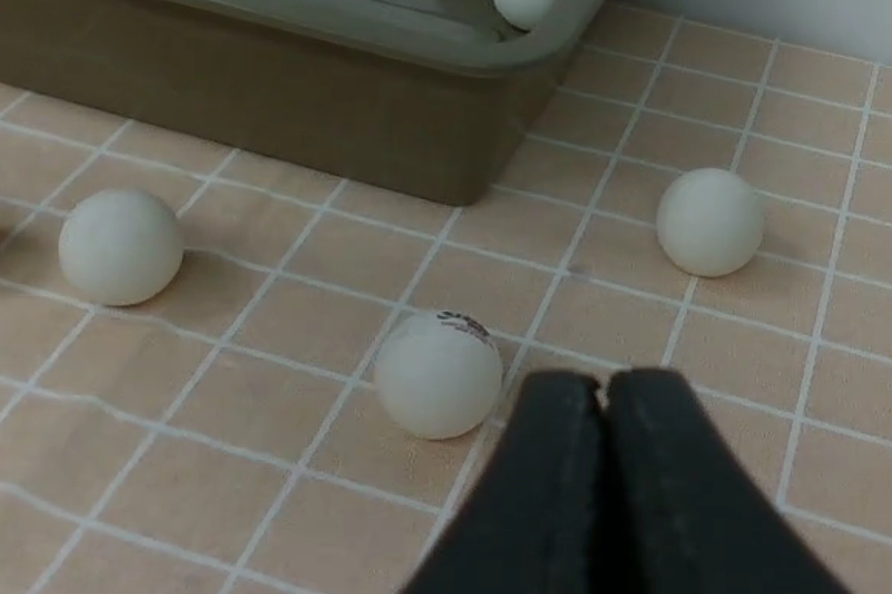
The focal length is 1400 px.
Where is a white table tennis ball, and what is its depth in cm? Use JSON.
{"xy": [435, 358], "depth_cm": 42.7}
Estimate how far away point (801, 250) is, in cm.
54.5
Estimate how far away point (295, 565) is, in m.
0.41
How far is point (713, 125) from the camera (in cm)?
61.4
